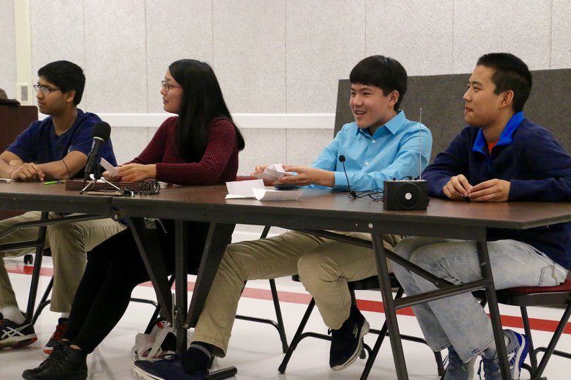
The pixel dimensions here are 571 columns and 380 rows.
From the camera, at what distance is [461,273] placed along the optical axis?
13.1ft

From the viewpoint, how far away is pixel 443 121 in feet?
26.0

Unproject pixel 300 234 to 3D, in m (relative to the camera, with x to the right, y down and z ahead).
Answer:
(0.05, 0.15, 5.05)

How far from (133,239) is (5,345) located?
3.55 ft

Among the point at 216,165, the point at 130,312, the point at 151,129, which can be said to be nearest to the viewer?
the point at 216,165

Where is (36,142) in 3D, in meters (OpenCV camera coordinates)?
(-1.07, -0.21, 6.36)

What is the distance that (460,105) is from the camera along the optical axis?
7.85 m

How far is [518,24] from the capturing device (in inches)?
337

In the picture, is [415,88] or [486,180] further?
[415,88]

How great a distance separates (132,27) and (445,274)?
7.69 metres

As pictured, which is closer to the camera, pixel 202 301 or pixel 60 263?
pixel 202 301

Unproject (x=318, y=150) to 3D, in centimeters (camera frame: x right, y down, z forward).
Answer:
(22, -26, 997)

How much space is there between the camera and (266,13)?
33.8 feet

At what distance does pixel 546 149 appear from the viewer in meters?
4.29

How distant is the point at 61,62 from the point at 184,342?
1901 mm

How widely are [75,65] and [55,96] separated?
0.81 feet

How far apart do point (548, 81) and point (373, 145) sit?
95.2 inches

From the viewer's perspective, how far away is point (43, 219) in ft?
19.6

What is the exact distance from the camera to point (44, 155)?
6.32 m

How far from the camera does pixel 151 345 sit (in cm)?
510

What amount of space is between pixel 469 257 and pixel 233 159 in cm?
183

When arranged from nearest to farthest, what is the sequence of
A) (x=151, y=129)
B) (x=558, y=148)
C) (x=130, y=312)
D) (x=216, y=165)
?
(x=558, y=148), (x=216, y=165), (x=130, y=312), (x=151, y=129)

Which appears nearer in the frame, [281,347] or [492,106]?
[492,106]
